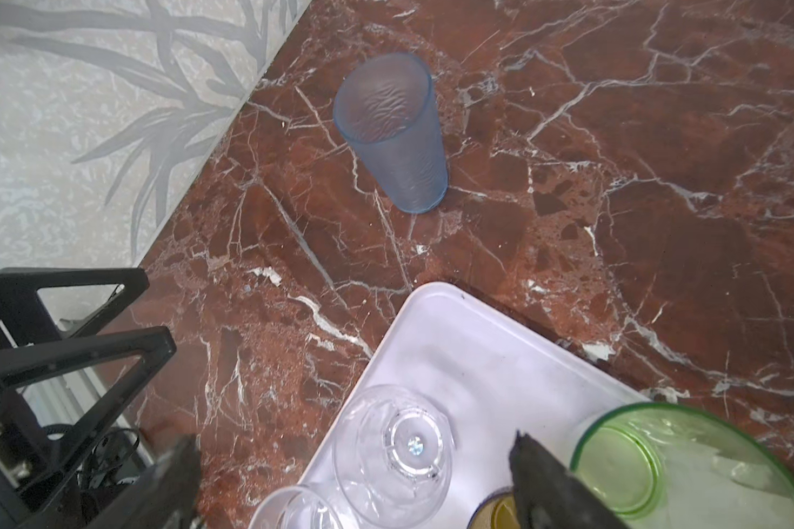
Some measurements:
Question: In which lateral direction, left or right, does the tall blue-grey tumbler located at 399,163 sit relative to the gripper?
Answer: That's right.

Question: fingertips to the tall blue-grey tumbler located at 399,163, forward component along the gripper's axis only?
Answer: The tall blue-grey tumbler located at 399,163 is 0.240 m ahead.

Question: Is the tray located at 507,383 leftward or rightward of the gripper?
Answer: From what I can see, right.

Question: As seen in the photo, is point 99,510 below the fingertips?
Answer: Yes.

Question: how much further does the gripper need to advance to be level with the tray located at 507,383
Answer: Roughly 0.169 m.

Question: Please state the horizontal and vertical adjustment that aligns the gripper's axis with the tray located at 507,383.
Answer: To line the gripper up with the tray located at 507,383 in its own frame, it should move 0.131 m right and 0.150 m down.

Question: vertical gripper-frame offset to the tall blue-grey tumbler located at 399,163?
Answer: Nudge it 0.009 m up.

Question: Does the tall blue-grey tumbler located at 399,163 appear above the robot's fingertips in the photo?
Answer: Yes.

